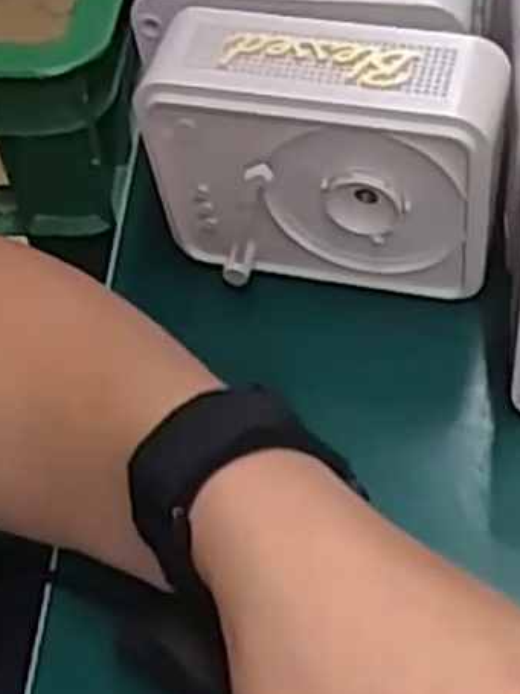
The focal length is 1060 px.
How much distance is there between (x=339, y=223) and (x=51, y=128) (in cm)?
12.3

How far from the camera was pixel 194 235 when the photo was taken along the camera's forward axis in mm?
424

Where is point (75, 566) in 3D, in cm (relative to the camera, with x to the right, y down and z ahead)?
(-6.1, 7.3, 35.9)

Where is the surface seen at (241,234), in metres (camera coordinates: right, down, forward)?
(-0.007, -0.044, 0.414)

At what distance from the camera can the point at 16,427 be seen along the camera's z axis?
339 millimetres

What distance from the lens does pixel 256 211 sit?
0.400 m

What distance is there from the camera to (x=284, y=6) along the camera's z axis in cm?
37.7

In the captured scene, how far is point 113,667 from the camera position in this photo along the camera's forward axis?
0.354 metres

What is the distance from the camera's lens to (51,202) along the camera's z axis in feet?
1.547

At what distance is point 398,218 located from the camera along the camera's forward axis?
0.380 m

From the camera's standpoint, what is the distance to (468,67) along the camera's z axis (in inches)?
13.86

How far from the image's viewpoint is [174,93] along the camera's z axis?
35.9cm

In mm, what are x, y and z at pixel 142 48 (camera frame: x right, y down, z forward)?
(-45, -116, 414)
